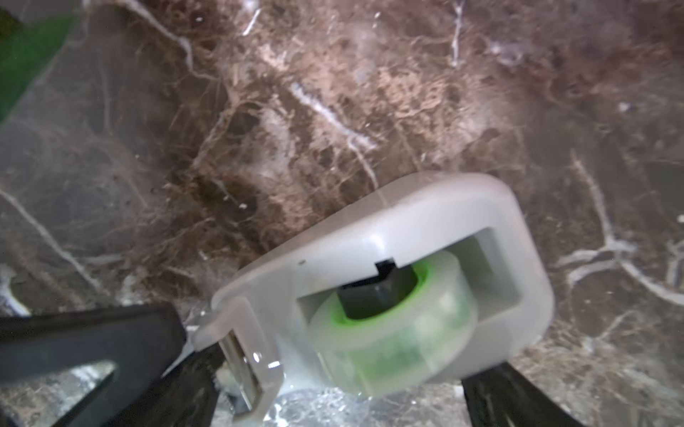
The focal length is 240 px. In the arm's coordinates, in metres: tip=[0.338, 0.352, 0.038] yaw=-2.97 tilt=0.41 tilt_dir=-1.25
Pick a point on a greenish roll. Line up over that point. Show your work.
Greenish roll: pixel (381, 353)
Going straight down, the gripper lands at: (345, 316)
Gap right in the image ≈ 0.012 m
Gap up in the image ≈ 0.020 m (measured in the arm's xy plane; from this camera angle, the point appears below the landing spot)
Image right, in the arm's axes = (cos(yaw), sin(yaw)) = (cos(-2.97), sin(-2.97)) = (-0.985, -0.171)
Image up, in the arm's axes = (-sin(yaw), cos(yaw)) = (0.171, -0.985)
Move = gap right × image right + gap up × image up = 0.012 × (-0.985, -0.171) + 0.020 × (0.171, -0.985) = (-0.008, -0.022) m
Target = tip + move = (0.338, 0.352) + (-0.008, -0.022) = (0.330, 0.330) m
Distance to move = √((-0.008)² + (-0.022)²) = 0.023 m
Lined up to begin with (within 0.02 m)? 0.023 ≥ 0.02, so no
